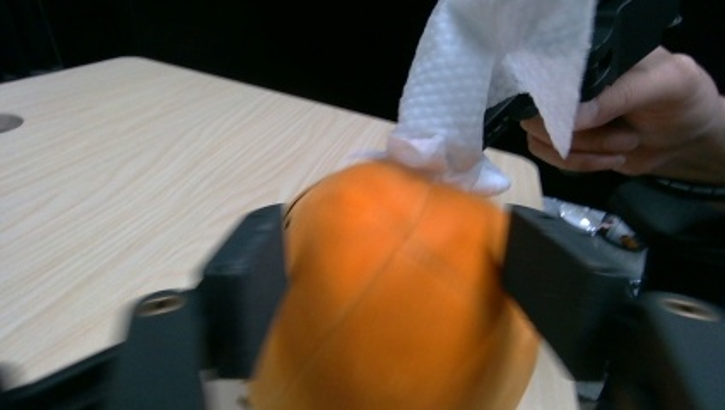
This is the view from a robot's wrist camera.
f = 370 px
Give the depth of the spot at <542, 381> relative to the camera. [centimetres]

20.7 centimetres

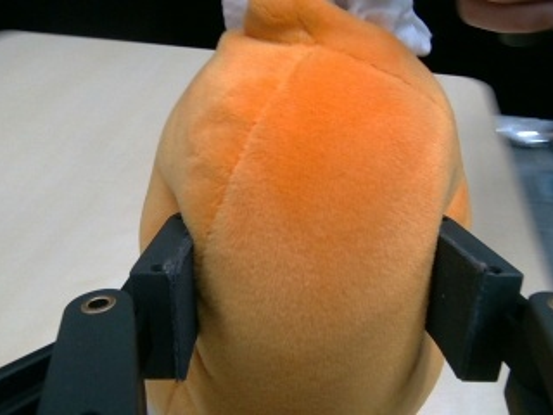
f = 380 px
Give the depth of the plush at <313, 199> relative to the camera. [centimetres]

7.5 centimetres

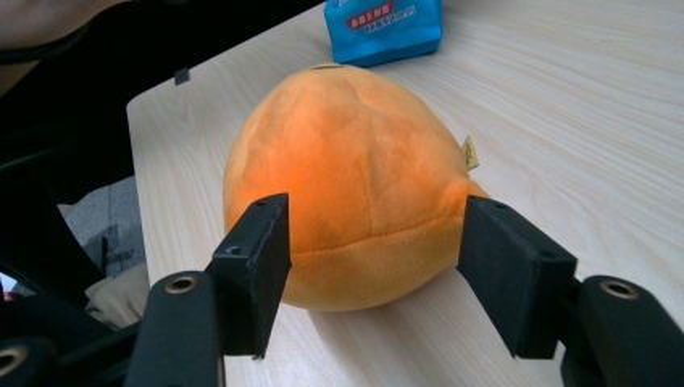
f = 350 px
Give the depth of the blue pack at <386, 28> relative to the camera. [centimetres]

33.9 centimetres

